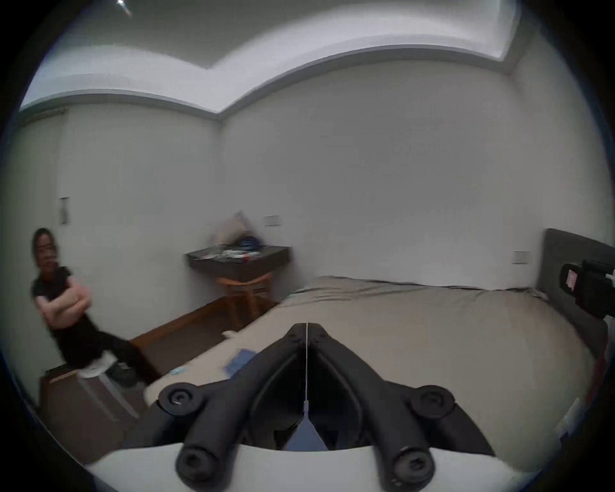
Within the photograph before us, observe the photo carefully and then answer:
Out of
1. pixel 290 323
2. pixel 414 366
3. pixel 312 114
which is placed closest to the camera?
pixel 414 366

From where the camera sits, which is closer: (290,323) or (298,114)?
(290,323)

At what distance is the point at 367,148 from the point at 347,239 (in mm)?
734

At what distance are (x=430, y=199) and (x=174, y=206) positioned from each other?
93.55 inches

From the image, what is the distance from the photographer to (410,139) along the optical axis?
101.0cm

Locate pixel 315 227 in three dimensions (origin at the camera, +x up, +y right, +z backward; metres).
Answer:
(0.170, 0.066, -1.578)

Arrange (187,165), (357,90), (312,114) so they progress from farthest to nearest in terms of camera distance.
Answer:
(187,165), (312,114), (357,90)

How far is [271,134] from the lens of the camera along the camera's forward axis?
158.5cm

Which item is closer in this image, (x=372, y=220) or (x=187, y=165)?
(x=372, y=220)

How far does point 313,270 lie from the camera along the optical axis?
1.69 metres

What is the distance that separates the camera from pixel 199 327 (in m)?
1.67

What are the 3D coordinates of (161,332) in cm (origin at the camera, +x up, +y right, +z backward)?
(-96.1, -163.1, -145.7)

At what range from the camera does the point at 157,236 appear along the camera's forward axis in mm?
1484

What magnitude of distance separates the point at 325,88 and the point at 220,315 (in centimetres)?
264.3

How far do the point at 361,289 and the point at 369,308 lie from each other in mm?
256

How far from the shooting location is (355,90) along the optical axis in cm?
108.7

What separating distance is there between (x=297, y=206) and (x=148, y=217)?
5.086 feet

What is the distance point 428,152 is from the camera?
97.1 centimetres

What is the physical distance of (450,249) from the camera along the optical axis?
103.0 centimetres

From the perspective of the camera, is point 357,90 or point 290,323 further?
point 357,90

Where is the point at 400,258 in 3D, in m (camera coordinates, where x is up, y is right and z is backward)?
(-0.084, 0.689, -1.246)

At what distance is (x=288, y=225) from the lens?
1.72 meters

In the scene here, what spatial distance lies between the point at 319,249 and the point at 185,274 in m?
1.55
